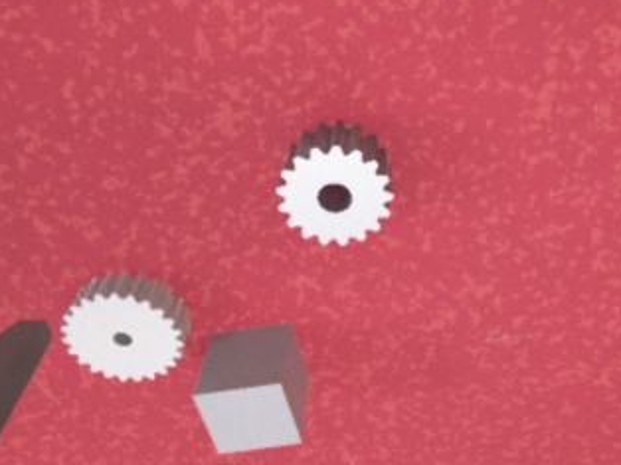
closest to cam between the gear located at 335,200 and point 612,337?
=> gear located at 335,200
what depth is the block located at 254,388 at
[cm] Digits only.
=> 21.5
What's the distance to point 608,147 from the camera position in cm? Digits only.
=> 18.7
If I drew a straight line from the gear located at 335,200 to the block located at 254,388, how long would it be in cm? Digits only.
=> 6.6
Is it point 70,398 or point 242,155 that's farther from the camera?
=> point 70,398
